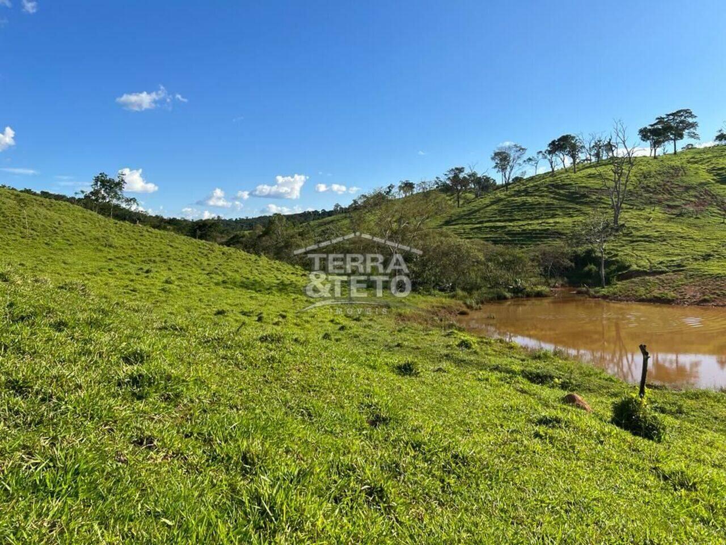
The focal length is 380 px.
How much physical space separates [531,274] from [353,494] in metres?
44.9

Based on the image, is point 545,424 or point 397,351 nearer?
point 545,424

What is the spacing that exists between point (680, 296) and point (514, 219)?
40.8m

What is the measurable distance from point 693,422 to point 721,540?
796 centimetres

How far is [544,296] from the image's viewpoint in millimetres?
40500

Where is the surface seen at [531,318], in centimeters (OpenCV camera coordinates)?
(1300, 357, 2906)

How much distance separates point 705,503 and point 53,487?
7.18 metres

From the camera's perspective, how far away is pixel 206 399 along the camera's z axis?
4.81 meters

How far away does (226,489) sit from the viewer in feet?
10.4

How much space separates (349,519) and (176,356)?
423cm

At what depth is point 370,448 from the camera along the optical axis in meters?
4.65

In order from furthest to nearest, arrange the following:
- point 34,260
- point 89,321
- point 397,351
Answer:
1. point 34,260
2. point 397,351
3. point 89,321

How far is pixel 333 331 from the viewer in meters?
17.3

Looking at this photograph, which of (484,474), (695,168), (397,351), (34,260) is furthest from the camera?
(695,168)

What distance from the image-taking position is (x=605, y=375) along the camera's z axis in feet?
48.4

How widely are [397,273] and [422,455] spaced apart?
35212 mm

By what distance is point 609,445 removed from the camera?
638 cm

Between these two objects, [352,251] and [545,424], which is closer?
[545,424]

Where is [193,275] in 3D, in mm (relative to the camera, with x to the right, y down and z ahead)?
(-11604, 175, 25766)

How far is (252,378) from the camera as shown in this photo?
244 inches

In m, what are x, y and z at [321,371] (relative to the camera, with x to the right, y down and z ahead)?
(-0.81, 1.92, 7.29)

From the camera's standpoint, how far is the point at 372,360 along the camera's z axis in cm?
1010

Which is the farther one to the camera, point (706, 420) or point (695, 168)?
point (695, 168)
